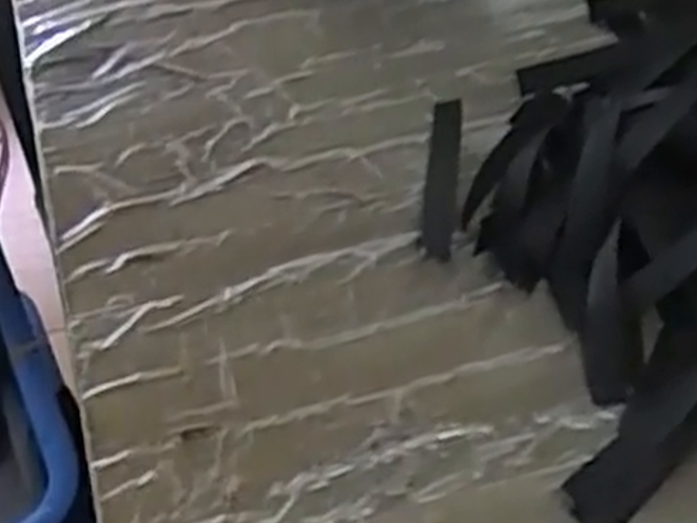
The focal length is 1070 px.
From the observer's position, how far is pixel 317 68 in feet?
1.813

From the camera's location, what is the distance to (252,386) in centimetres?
44.7

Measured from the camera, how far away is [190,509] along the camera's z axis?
1.360 feet

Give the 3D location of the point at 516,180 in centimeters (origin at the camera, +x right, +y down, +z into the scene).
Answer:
(7.8, -3.8, 50.6)

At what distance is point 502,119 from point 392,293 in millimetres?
116

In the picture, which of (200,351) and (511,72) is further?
(511,72)

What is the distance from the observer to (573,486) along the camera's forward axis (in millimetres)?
423

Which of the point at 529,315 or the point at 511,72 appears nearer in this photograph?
the point at 529,315

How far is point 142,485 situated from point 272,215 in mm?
141

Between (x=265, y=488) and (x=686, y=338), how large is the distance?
7.33 inches

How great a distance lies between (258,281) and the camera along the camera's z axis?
1.562 ft

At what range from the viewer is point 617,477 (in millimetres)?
427

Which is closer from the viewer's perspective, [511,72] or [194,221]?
[194,221]

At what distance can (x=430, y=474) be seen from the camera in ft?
1.402

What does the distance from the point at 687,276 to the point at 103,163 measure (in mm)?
269

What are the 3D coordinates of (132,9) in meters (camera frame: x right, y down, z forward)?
(-0.119, -0.138, 0.573)

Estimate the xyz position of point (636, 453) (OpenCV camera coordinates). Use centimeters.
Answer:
(11.2, 7.4, 43.4)

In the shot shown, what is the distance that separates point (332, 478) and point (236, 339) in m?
0.074

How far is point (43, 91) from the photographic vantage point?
21.26 inches

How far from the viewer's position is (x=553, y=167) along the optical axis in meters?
0.506

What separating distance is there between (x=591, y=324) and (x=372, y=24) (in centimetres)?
21.0
